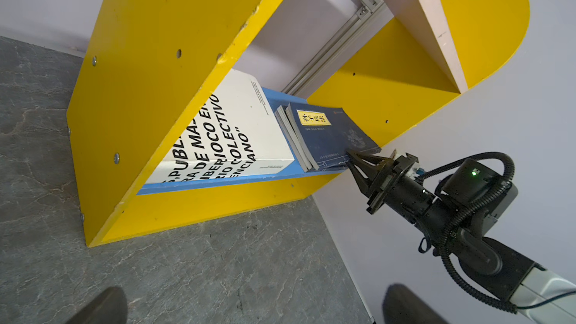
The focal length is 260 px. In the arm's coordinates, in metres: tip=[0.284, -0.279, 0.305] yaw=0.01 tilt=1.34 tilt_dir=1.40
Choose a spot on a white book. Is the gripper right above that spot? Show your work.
White book: at (235, 135)
Where the gripper would land: below the image
Gap right in the image ≈ 0.054 m
Gap up in the image ≈ 0.219 m
Image right, in the arm's axes = (cos(yaw), sin(yaw)) = (cos(0.01), sin(0.01)) = (1.000, 0.010)
Image up, in the arm's axes = (-sin(yaw), cos(yaw)) = (-0.010, 1.000)
Move = gap right × image right + gap up × image up = 0.054 × (1.000, 0.010) + 0.219 × (-0.010, 1.000) = (0.052, 0.220) m
Target = tip + move = (0.284, -0.279) + (0.052, 0.220) = (0.336, -0.059) m
Distance to move = √(0.052² + 0.220²) = 0.226 m
Lined up (within 0.02 m)? 0.226 ≥ 0.02, so no
